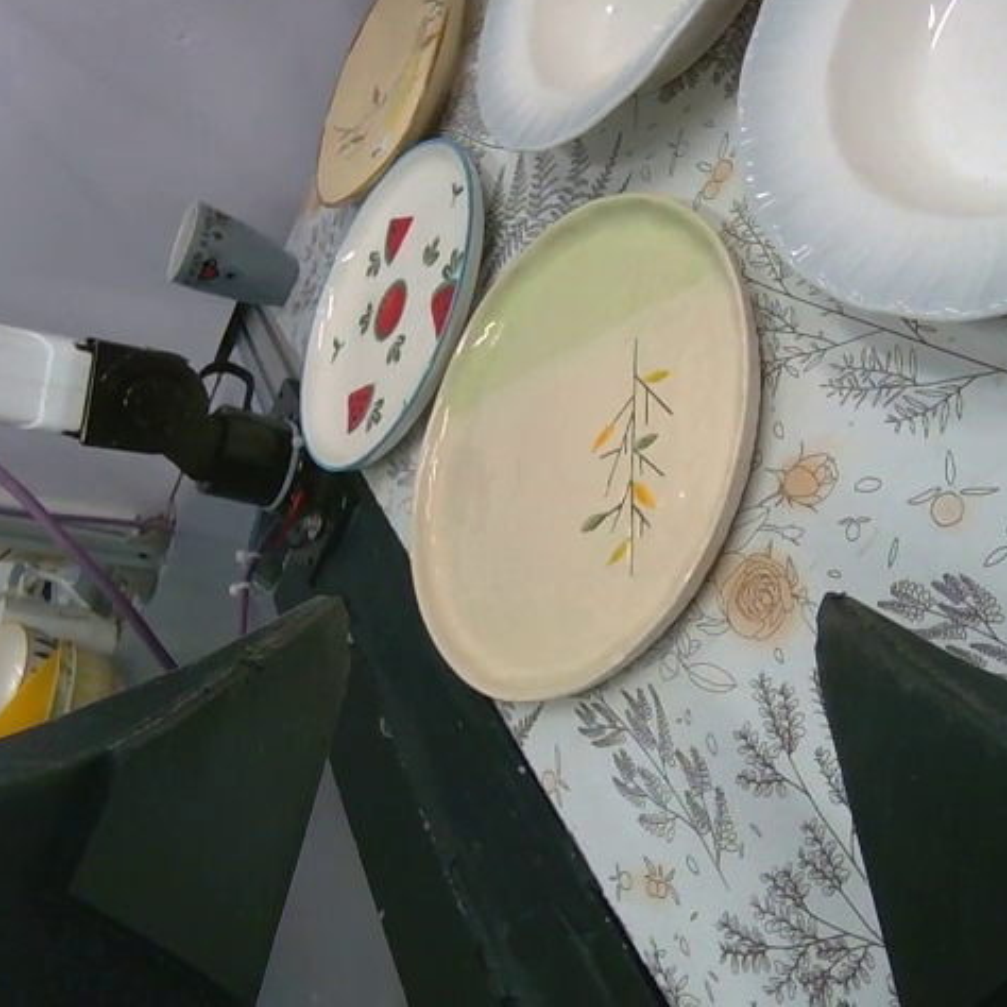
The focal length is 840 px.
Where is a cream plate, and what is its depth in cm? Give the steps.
Position in the image: (591, 438)
Edges: (498, 696), (677, 204)
Apparent size = sqrt((677 - 498)^2 + (696 - 204)^2) = 524 px
True size: about 20.1 cm
Depth = focal length * true size / apparent size = 840 * 20.1 / 524 = 32.2 cm
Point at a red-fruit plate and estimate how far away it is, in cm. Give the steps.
Position in the image: (391, 311)
Edges: (331, 468), (457, 145)
Apparent size = sqrt((457 - 331)^2 + (468 - 145)^2) = 347 px
True size: about 20.1 cm
Depth = focal length * true size / apparent size = 840 * 20.1 / 347 = 48.7 cm
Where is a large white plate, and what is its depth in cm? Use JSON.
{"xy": [568, 52], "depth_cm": 39.3}
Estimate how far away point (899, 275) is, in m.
0.206
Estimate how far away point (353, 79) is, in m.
0.648
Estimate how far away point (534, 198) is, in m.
0.426
